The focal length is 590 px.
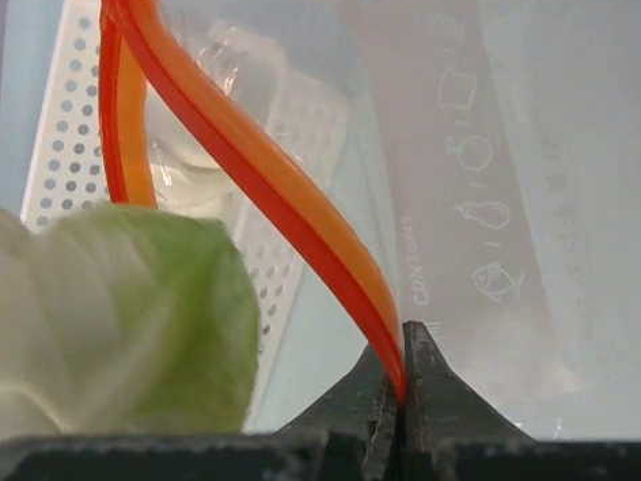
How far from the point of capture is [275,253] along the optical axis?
1.251ft

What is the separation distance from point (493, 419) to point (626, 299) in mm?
243

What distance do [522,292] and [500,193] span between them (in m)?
0.056

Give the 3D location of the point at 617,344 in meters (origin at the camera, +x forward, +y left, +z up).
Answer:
(0.286, -0.156, -0.055)

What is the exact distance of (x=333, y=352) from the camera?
0.399 m

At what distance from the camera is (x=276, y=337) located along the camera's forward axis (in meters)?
0.421

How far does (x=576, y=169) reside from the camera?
11.68 inches

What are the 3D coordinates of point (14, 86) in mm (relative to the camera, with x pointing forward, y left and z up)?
(633, 299, 152)

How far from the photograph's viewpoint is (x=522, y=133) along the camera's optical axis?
309 mm

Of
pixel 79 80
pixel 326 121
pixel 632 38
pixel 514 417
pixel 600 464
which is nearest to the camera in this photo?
pixel 600 464

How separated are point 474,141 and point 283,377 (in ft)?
0.717

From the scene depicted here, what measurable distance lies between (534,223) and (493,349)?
0.073 metres

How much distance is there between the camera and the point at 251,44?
338 mm

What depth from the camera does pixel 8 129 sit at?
0.640 m

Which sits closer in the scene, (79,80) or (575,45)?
(575,45)

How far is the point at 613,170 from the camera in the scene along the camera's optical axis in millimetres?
288

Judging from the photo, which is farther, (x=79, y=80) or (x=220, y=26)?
(x=79, y=80)
